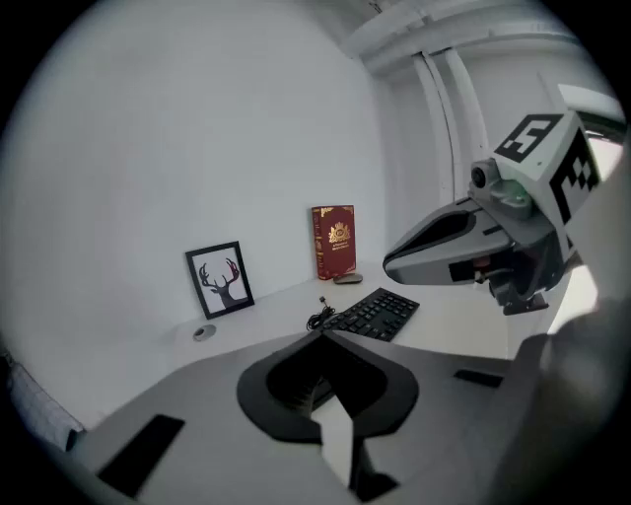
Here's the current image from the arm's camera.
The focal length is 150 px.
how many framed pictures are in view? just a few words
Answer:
One framed picture
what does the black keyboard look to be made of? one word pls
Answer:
Plastic
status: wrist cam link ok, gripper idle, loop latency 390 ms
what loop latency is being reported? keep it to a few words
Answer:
390 ms
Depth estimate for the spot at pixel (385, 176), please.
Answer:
0.743 m
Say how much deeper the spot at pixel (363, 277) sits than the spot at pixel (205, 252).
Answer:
0.192 m
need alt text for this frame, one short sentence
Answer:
A robot gripper faces a white desk with a black keyboard, a red book and a framed deer picture.
